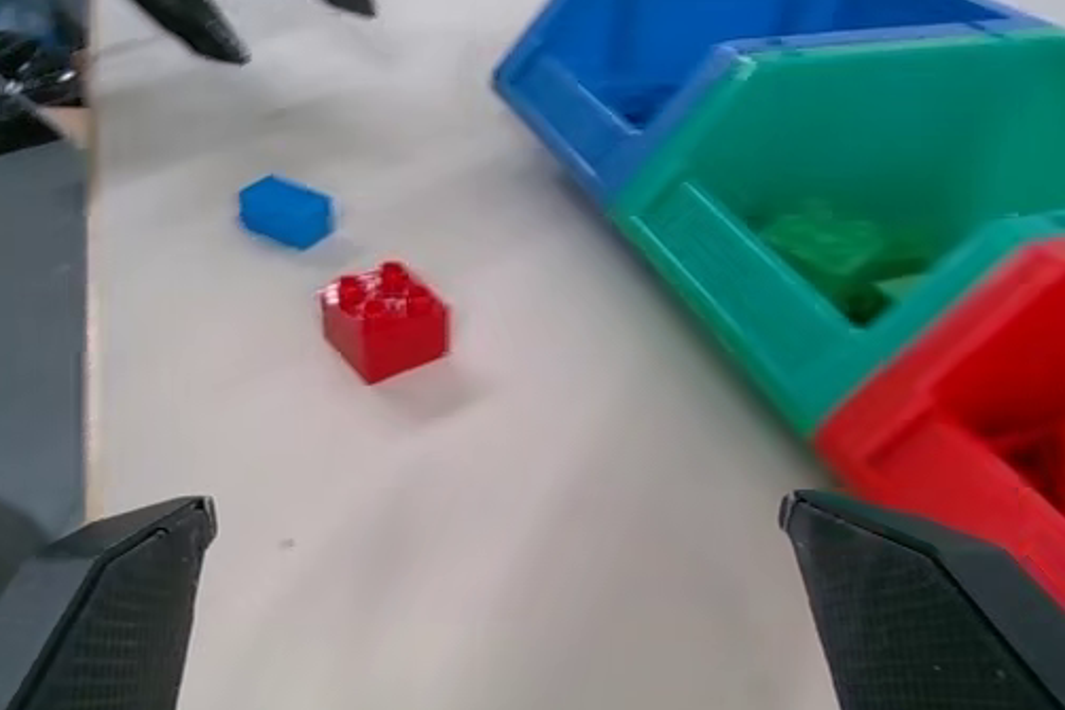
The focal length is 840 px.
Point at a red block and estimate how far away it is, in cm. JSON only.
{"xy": [384, 321], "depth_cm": 26.0}
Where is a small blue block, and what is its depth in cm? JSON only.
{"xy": [280, 210], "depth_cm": 30.9}
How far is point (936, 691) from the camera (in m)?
0.073
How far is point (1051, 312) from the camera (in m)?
0.194
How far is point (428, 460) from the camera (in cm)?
25.2
